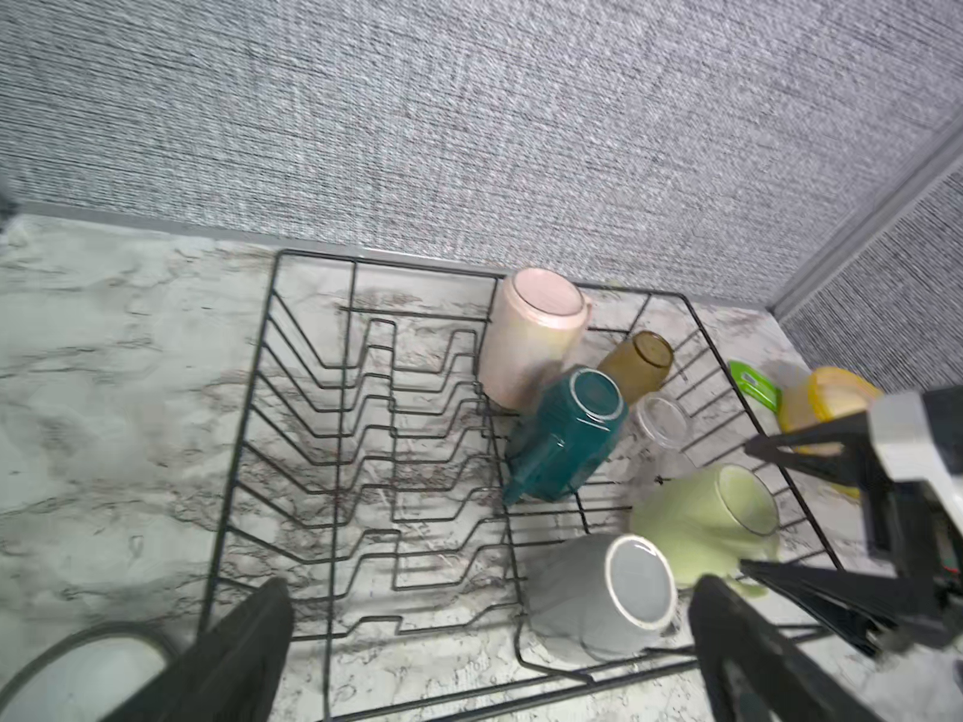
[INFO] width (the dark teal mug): 7 cm
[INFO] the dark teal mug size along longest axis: 13 cm
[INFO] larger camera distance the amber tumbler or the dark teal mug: The amber tumbler
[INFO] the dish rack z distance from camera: 35 cm
